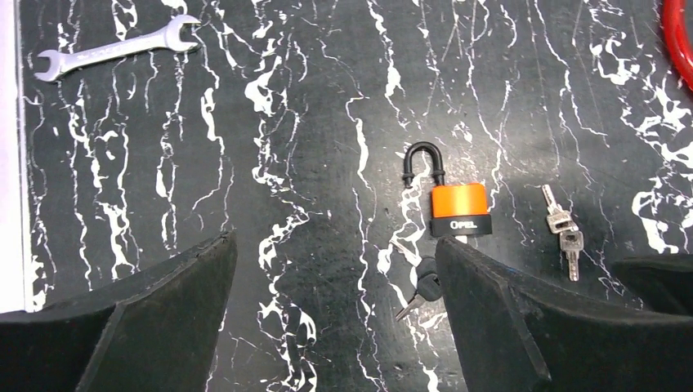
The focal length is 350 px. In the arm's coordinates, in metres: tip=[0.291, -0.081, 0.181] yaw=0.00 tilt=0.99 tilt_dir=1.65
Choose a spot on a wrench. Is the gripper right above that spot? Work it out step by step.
Wrench: pixel (164, 38)
Going straight down, the gripper lands at: (360, 238)
Error right in the image ≈ -0.192 m
Error up in the image ≈ 0.197 m
Image right, in the arm's axes = (cos(yaw), sin(yaw)) = (cos(0.00), sin(0.00)) = (1.000, 0.000)
Image up, in the arm's axes = (-sin(yaw), cos(yaw)) = (0.000, 1.000)
Move = error right × image right + error up × image up = -0.192 × (1.000, 0.000) + 0.197 × (0.000, 1.000) = (-0.192, 0.197) m
Target = tip + move = (0.291, -0.081) + (-0.192, 0.197) = (0.099, 0.116) m
Length of the move = √((-0.192)² + 0.197²) = 0.275 m
Lined up (within 0.02 m)? 0.275 ≥ 0.02, so no
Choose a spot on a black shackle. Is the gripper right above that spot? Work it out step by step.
Black shackle: pixel (424, 146)
Going straight down, the gripper lands at: (360, 238)
Error right in the image ≈ 0.057 m
Error up in the image ≈ 0.079 m
Image right, in the arm's axes = (cos(yaw), sin(yaw)) = (cos(0.00), sin(0.00)) = (1.000, 0.000)
Image up, in the arm's axes = (-sin(yaw), cos(yaw)) = (0.000, 1.000)
Move = error right × image right + error up × image up = 0.057 × (1.000, 0.000) + 0.079 × (0.000, 1.000) = (0.057, 0.079) m
Target = tip + move = (0.291, -0.081) + (0.057, 0.079) = (0.348, -0.002) m
Length of the move = √(0.057² + 0.079²) = 0.097 m
Lined up (within 0.02 m)? 0.097 ≥ 0.02, so no
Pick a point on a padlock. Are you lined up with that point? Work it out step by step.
Padlock: pixel (460, 218)
Going straight down, the gripper lands at: (360, 238)
Error right in the image ≈ 0.082 m
Error up in the image ≈ 0.015 m
Image right, in the arm's axes = (cos(yaw), sin(yaw)) = (cos(0.00), sin(0.00)) = (1.000, 0.000)
Image up, in the arm's axes = (-sin(yaw), cos(yaw)) = (0.000, 1.000)
Move = error right × image right + error up × image up = 0.082 × (1.000, 0.000) + 0.015 × (0.000, 1.000) = (0.082, 0.015) m
Target = tip + move = (0.291, -0.081) + (0.082, 0.015) = (0.373, -0.066) m
Length of the move = √(0.082² + 0.015²) = 0.083 m
Lined up (within 0.02 m)? 0.083 ≥ 0.02, so no
